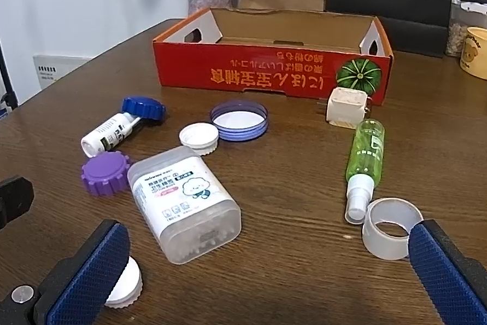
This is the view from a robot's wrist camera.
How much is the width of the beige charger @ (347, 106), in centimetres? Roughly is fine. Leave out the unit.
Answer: 4
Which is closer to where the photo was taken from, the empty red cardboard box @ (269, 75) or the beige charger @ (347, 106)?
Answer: beige charger
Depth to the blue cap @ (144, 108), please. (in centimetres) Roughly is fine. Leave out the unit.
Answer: 36
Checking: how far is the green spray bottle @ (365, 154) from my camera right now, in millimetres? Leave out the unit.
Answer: 295
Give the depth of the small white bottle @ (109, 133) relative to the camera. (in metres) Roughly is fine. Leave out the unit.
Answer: 0.33
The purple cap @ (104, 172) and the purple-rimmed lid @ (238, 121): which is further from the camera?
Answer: purple-rimmed lid
